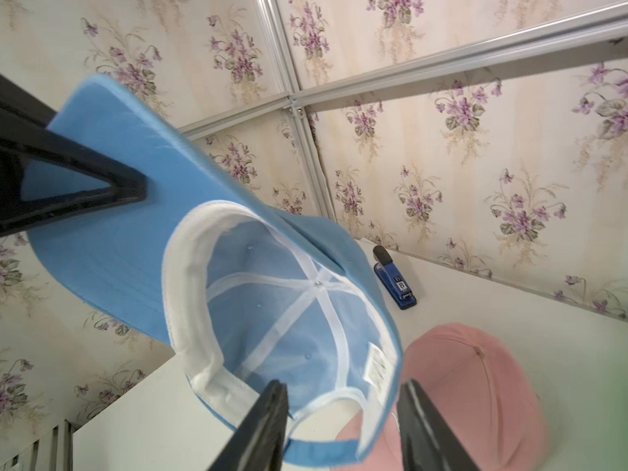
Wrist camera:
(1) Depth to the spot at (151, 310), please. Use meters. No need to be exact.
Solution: The estimated depth of the spot at (151, 310) from the camera is 0.20 m.
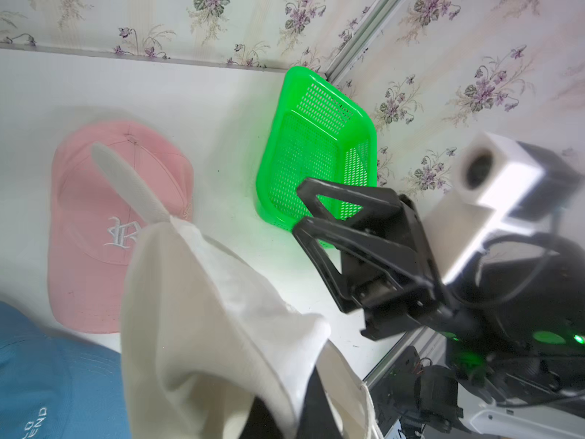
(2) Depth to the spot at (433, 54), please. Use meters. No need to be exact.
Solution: The estimated depth of the spot at (433, 54) from the camera is 0.61 m.
